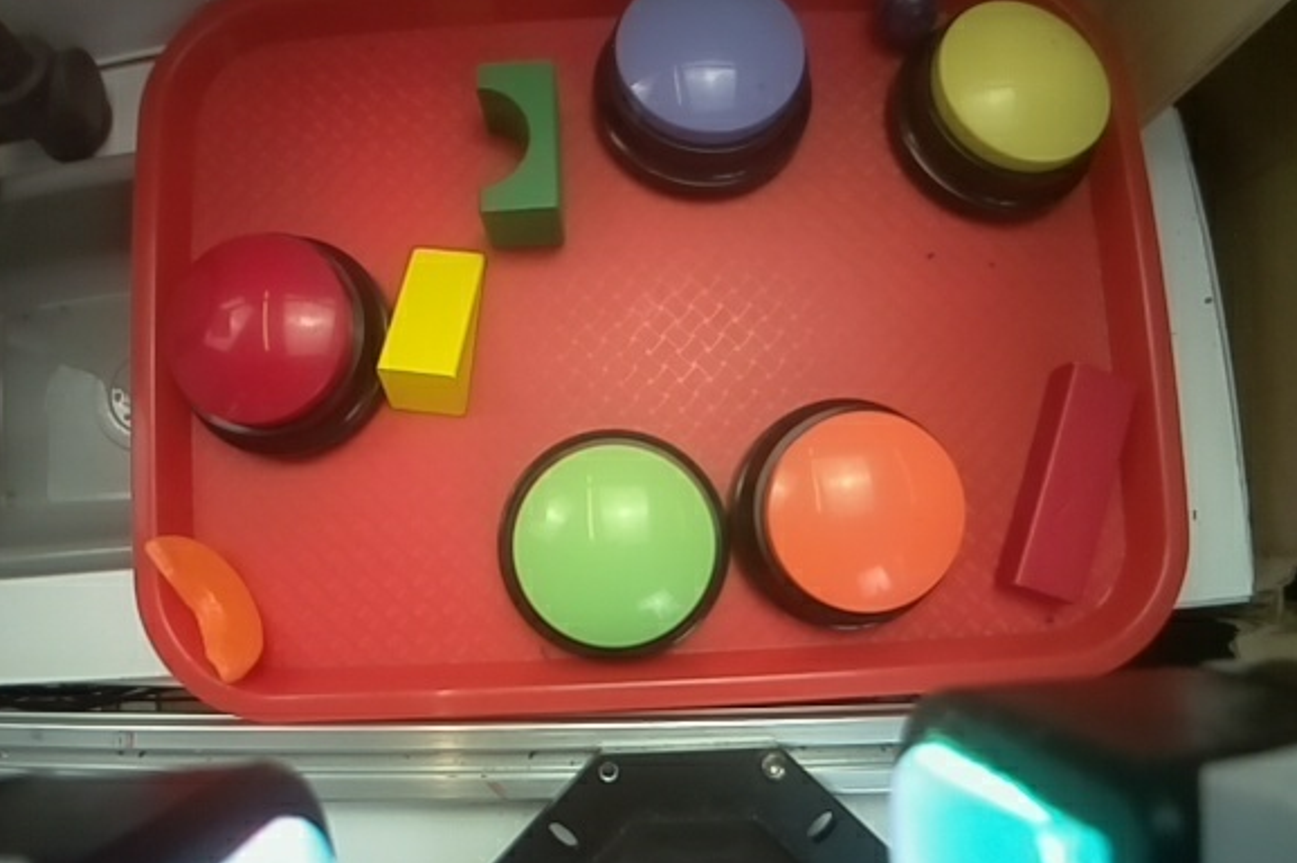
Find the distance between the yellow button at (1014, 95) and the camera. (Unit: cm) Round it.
30
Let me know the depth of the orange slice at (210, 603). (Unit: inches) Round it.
12
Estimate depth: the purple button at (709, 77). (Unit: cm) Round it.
30
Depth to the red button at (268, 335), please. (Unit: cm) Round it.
30
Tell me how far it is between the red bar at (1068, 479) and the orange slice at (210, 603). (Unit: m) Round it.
0.38
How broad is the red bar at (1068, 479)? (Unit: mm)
40
